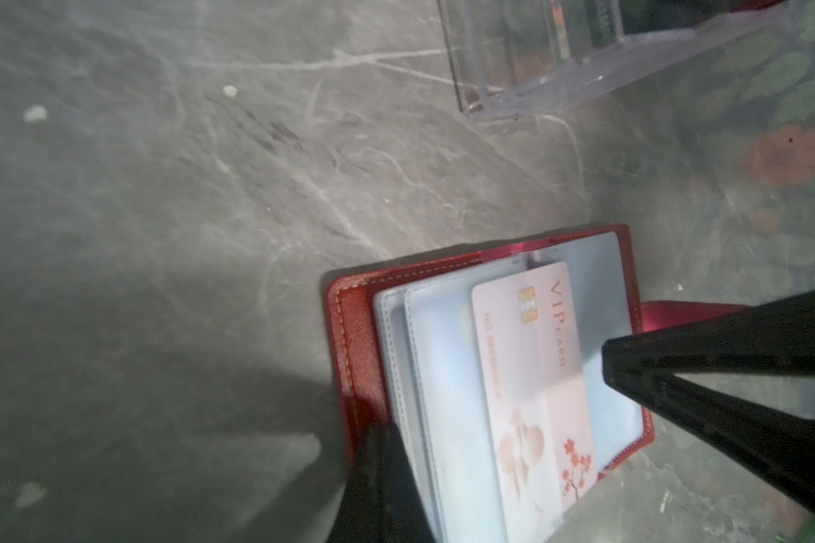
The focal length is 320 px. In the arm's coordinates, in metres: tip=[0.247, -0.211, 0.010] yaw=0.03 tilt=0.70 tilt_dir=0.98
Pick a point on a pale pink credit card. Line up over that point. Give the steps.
Pale pink credit card: pixel (524, 306)
Going straight down, the gripper lands at: (372, 434)
Error right in the image ≈ 0.060 m
Error up in the image ≈ 0.035 m
Image right, in the arm's axes = (cos(yaw), sin(yaw)) = (cos(0.03), sin(0.03)) = (1.000, 0.030)
Image up, in the arm's axes = (-sin(yaw), cos(yaw)) = (-0.030, 1.000)
Move = error right × image right + error up × image up = 0.060 × (1.000, 0.030) + 0.035 × (-0.030, 1.000) = (0.059, 0.037) m
Goal = tip + move = (0.247, -0.211) + (0.059, 0.037) = (0.306, -0.174) m
Length of the move = √(0.059² + 0.037²) = 0.070 m
Lined up before moving (within 0.02 m)? 0.070 ≥ 0.02, so no
